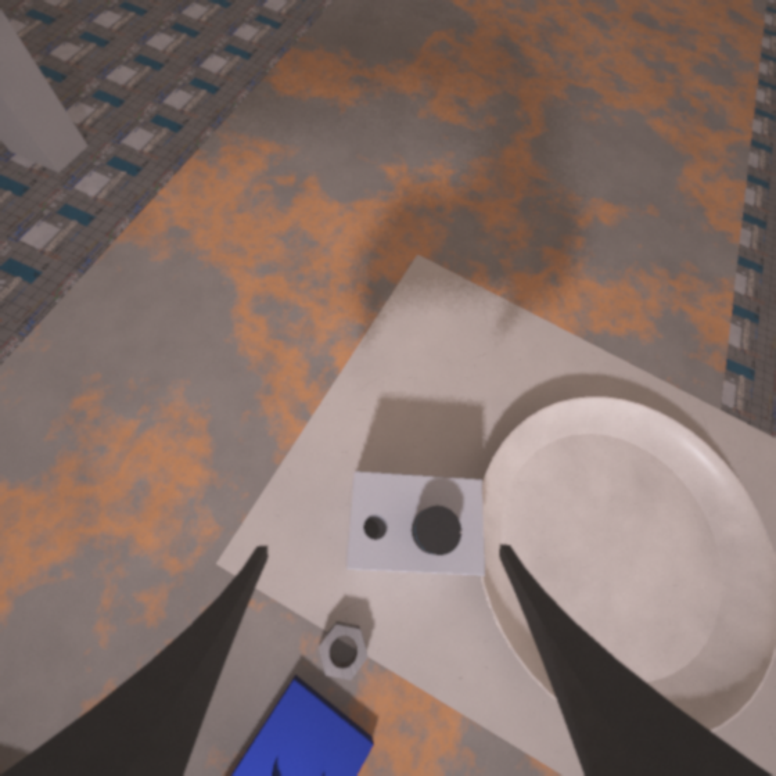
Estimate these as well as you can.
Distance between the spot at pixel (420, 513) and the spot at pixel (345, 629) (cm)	9 cm
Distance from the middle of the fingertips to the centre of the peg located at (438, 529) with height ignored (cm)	4 cm
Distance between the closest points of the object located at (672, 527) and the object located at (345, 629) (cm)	8 cm
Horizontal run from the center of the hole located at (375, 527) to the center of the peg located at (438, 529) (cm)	3 cm
